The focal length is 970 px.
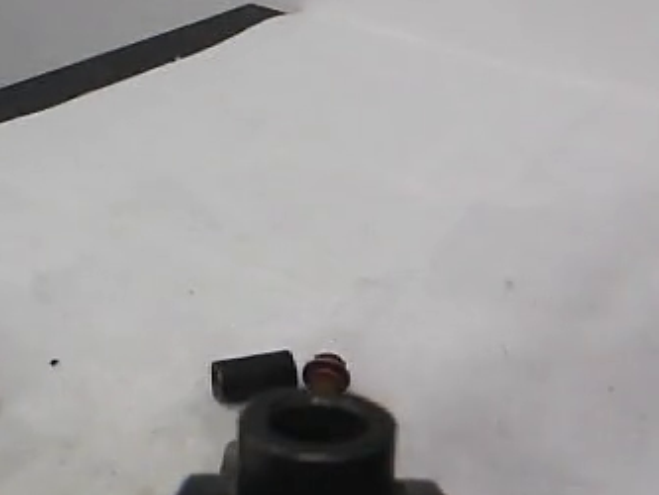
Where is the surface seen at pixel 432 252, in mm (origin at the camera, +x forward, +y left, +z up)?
(528, -55, -3)

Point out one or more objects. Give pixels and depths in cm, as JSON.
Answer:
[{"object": "loose sleeve", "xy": [254, 377], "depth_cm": 40.2}]

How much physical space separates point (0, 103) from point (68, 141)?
0.264ft

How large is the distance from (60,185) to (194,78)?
193 mm

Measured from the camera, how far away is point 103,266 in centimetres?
49.4

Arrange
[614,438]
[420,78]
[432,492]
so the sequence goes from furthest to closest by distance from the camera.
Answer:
[420,78], [614,438], [432,492]

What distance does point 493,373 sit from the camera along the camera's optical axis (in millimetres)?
438

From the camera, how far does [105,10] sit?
3.339 feet

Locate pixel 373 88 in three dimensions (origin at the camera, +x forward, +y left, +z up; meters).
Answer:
(0.734, -0.032, 0.118)

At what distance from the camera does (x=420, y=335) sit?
0.458 meters

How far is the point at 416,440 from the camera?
39.4 cm

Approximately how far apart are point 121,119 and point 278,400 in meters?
0.573

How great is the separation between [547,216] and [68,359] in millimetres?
288

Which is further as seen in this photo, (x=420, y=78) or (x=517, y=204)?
(x=420, y=78)

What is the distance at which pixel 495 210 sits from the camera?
0.573 metres

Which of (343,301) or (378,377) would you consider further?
(343,301)

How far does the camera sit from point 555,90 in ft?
2.471

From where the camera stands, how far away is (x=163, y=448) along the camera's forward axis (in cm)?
38.0
